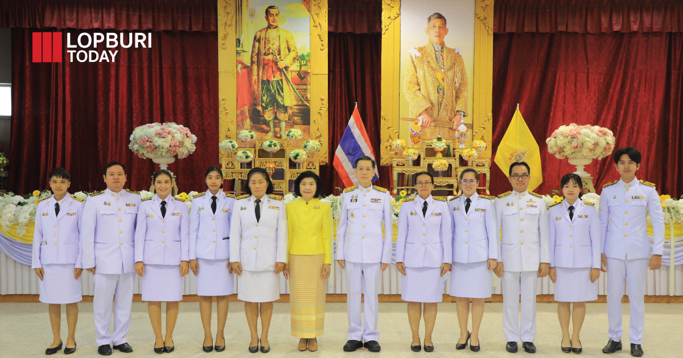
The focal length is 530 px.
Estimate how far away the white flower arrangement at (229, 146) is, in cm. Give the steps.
Edges: (218, 145), (237, 145)
Actual span ~ 26.7 cm
Apparent span = 237 - 218 = 19 px
Depth = focal length * actual span / apparent span = 530 * 26.7 / 19 = 744.8 cm
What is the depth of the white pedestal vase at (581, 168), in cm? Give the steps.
Edges: (568, 160), (592, 160)
Actual span ~ 32.4 cm
Apparent span = 592 - 568 = 24 px
Depth = focal length * actual span / apparent span = 530 * 32.4 / 24 = 715.5 cm
